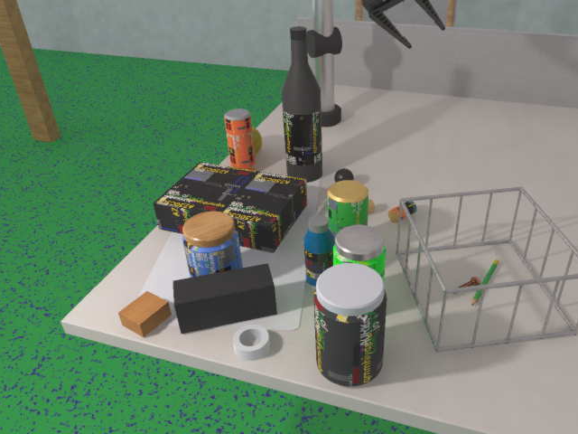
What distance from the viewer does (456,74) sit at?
55.78 inches

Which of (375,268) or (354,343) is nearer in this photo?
(354,343)

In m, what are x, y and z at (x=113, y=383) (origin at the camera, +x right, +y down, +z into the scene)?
(-0.479, 0.456, 1.493)

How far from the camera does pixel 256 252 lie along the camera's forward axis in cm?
91.8

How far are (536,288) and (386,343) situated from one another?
0.868 feet

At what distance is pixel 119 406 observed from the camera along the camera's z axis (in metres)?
1.43

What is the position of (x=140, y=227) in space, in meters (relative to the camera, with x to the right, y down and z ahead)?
(-0.576, 0.041, 2.116)

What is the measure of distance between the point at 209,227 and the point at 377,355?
1.017ft

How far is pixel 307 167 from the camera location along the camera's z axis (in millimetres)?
1084

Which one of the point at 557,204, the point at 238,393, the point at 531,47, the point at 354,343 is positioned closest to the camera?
the point at 354,343

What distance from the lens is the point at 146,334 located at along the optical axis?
0.77 meters

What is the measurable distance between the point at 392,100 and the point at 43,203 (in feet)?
5.20

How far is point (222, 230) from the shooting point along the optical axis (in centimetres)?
79.0

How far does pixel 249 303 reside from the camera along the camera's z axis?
0.77 meters

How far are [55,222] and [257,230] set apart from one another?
5.077ft

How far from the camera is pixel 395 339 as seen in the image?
737mm

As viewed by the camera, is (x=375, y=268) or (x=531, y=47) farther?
(x=531, y=47)
